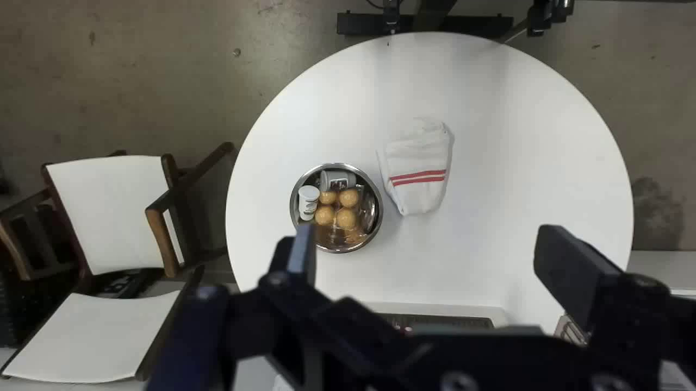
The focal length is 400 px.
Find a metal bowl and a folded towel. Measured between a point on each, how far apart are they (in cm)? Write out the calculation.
Metal bowl: at (354, 246), depth ≈ 90.2 cm
Folded towel: at (418, 157), depth ≈ 89.2 cm
Offset in the image plane ≈ 24.6 cm
Depth offset = 90.2 - 89.2 = 1.0 cm
Straight-line distance = √(offset in the image plane² + depth offset²) = √(24.6² + 1.0²) = 24.6 cm
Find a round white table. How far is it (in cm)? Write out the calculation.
Pixel: (565, 163)
Edges: (239, 151), (632, 199)
Span in pixels = √((632 - 239)² + (199 - 151)²) = 396 px
Physical span ≈ 92.2 cm
Distance = focal length · physical span / span in pixels = 400 · 92.2 / 396 = 93.1 cm
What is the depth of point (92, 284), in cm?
159.4
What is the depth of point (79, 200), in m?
1.441
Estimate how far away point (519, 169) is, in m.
0.911
